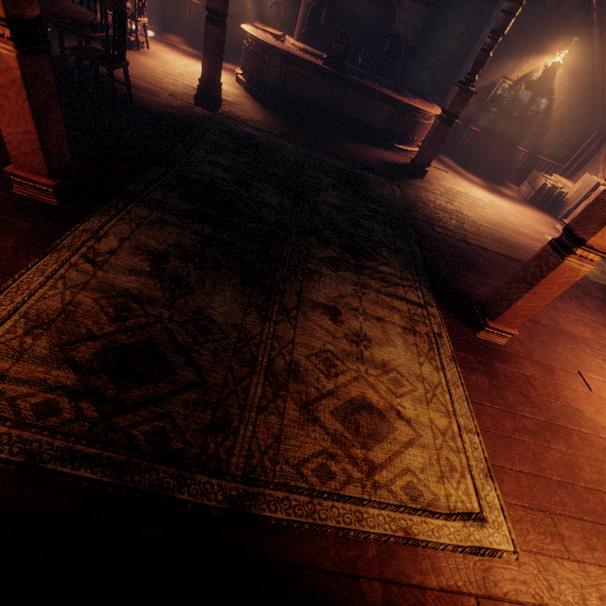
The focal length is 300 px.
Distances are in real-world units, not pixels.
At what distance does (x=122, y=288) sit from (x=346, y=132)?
6660 millimetres

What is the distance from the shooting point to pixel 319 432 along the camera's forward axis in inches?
76.1

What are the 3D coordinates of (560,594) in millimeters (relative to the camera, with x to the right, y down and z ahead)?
(1486, 1683, 1751)

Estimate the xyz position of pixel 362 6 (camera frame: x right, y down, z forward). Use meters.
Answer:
(1.49, -7.48, 7.64)

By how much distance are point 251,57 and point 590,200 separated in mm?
8060

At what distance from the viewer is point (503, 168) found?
874 centimetres

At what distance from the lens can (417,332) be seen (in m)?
2.89

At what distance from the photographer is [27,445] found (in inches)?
56.7

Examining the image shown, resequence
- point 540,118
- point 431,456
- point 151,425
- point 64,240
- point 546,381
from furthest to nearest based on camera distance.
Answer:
point 540,118, point 546,381, point 64,240, point 431,456, point 151,425

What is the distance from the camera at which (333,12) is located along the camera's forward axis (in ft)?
25.5

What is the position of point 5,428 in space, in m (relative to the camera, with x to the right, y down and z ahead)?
(-1.43, 0.60, 1.46)

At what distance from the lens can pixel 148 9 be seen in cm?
808

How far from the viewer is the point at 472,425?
237 centimetres

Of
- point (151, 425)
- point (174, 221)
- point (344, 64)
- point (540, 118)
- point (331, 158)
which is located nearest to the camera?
point (151, 425)

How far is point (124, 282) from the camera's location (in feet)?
7.32

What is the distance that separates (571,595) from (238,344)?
2.51 meters

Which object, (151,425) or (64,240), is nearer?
(151,425)

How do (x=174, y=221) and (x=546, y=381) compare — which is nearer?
(x=174, y=221)

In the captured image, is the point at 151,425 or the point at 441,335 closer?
the point at 151,425

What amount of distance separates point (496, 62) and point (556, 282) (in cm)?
752

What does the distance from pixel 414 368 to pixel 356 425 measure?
32.5 inches

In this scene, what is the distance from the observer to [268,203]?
12.0ft

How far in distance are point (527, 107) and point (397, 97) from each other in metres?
3.87
